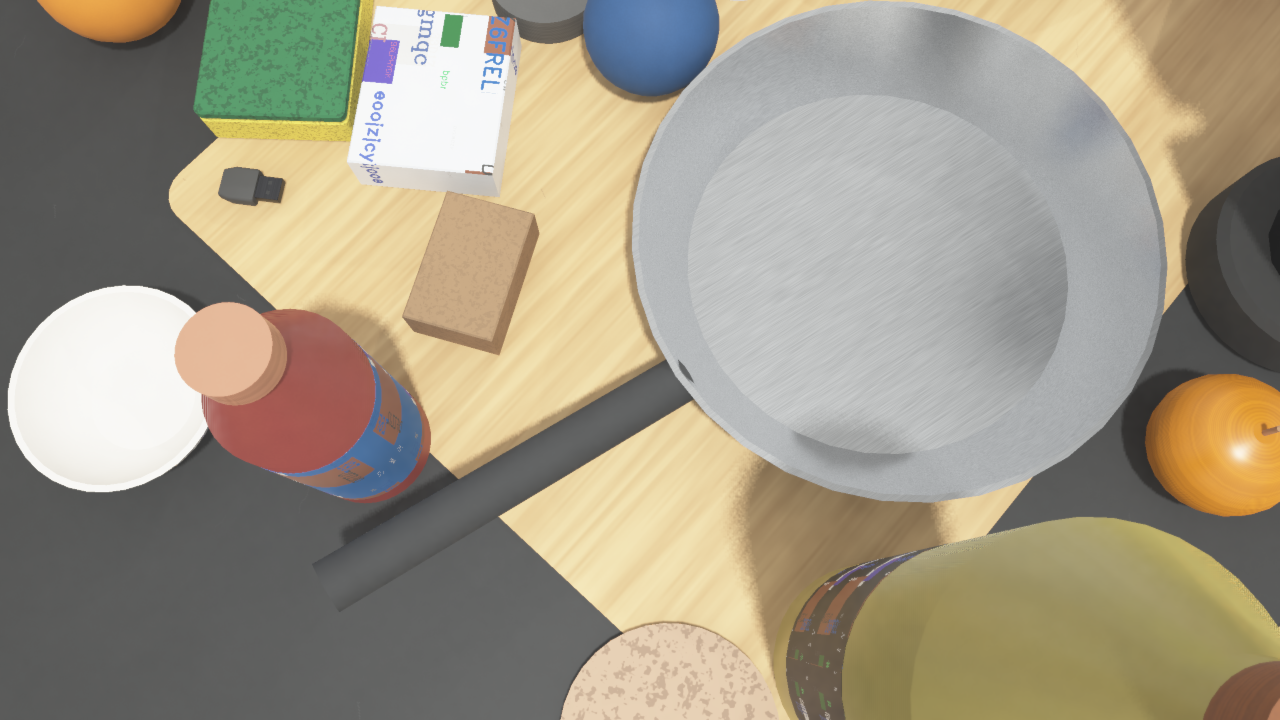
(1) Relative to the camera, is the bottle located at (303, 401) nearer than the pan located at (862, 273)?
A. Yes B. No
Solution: A.
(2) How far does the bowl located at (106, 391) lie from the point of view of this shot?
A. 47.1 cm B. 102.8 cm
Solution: A.
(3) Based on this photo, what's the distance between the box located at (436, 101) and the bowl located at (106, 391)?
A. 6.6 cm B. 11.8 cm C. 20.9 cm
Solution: C.
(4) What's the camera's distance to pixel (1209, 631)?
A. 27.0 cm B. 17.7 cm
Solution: B.
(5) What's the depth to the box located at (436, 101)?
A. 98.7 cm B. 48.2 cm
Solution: B.
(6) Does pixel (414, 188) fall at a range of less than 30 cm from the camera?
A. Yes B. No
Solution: B.
